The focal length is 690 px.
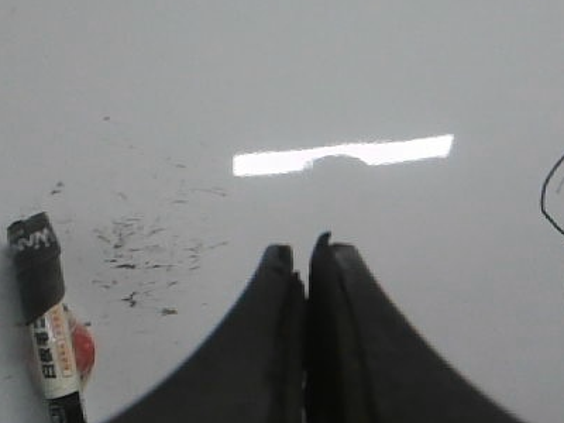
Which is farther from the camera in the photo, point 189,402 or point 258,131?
point 258,131

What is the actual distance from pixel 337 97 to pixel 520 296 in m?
0.147

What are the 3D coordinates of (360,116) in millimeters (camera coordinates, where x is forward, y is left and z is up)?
(367, -42, 51)

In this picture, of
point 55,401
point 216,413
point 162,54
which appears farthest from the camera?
point 162,54

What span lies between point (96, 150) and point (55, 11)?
73 millimetres

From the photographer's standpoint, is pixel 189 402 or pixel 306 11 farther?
pixel 306 11

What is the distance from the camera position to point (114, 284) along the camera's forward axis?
1.168 ft

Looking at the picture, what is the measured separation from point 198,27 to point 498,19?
166 millimetres

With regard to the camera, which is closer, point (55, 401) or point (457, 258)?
point (55, 401)

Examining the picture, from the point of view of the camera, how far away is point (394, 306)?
0.096 m

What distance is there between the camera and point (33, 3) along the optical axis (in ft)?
1.133

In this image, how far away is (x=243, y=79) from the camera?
0.360 metres

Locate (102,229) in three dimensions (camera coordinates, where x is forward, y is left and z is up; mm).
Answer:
(355, 90, -8)

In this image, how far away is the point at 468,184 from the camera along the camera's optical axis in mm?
375

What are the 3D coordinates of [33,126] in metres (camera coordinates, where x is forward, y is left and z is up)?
(0.348, 0.123, 0.043)

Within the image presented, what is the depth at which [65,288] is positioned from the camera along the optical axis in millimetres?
352

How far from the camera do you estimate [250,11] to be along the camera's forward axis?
1.178ft

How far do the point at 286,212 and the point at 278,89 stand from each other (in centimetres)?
6.5

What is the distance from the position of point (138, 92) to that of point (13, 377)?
149 millimetres

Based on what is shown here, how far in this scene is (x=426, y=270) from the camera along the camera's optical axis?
1.226ft

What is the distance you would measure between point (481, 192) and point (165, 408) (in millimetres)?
330

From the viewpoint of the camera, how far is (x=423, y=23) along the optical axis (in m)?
0.370

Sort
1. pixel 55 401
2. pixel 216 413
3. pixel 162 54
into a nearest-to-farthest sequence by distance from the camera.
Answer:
pixel 216 413 < pixel 55 401 < pixel 162 54
